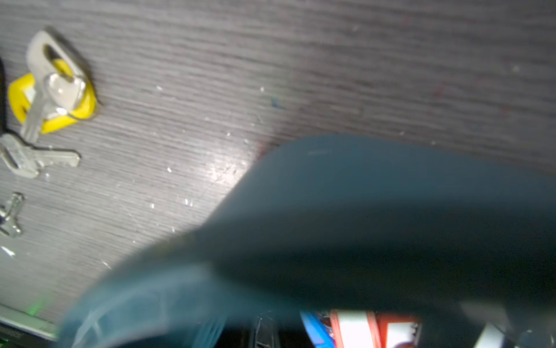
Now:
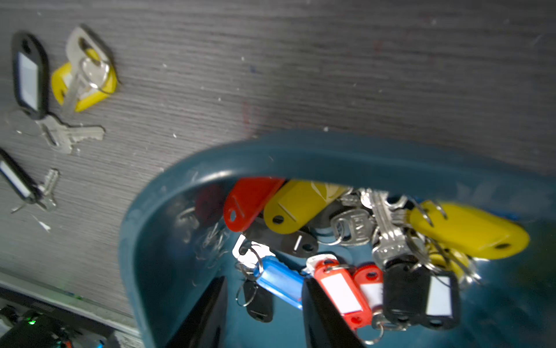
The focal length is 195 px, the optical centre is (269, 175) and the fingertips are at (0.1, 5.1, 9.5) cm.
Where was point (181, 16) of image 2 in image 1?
[183, 29]
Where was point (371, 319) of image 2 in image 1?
out of view
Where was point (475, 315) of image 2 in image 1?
out of view
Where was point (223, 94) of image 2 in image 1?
[234, 129]
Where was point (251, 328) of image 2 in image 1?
out of view
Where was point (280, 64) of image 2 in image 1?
[310, 101]
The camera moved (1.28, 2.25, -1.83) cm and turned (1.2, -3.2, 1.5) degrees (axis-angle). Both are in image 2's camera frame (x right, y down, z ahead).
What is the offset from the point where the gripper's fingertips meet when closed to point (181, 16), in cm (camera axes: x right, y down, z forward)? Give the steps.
Same point in image 1: (183, 29)
Lens distortion: small, but non-square pixels can throw off triangulation
Depth: about 8.8 cm
Right of the camera: about -4.0 cm
Down from the camera: about -6.7 cm
From the fingertips = (right, down, depth) - fingertips = (-4.0, -6.7, 8.8) - (0.1, 5.1, 9.5) = (-4.1, -11.8, -0.7) cm
Would the fingertips close on that exact spot? no
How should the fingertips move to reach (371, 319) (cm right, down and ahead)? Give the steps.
Same point in image 1: out of view, so can't triangulate
Depth: about 12.3 cm
Right of the camera: about 6.5 cm
Down from the camera: about 8.5 cm
From the fingertips = (right, down, depth) - fingertips = (6.5, 8.5, 12.3) - (0.1, 5.1, 9.5) = (6.4, 3.4, 2.8) cm
Would the fingertips close on that exact spot? no
